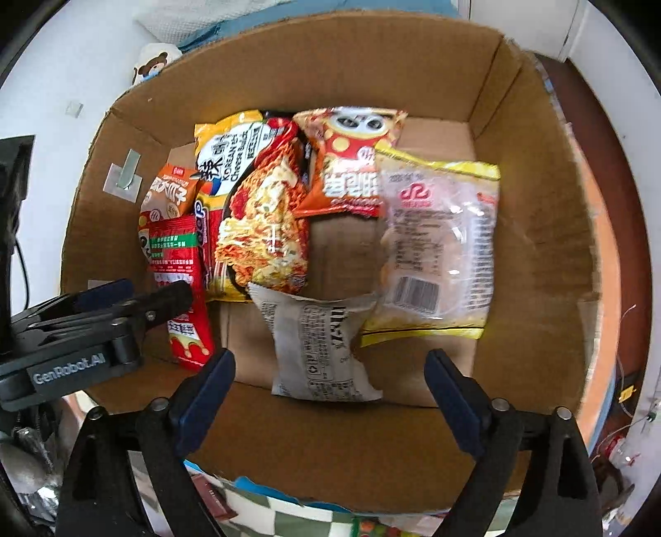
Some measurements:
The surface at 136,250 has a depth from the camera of 205mm.
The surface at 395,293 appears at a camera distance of 140mm.
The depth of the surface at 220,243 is 159mm.
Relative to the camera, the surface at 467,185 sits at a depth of 123mm.
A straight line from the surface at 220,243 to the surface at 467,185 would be 159mm long.
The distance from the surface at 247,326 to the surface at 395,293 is 117mm.
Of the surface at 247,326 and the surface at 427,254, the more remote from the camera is the surface at 247,326.
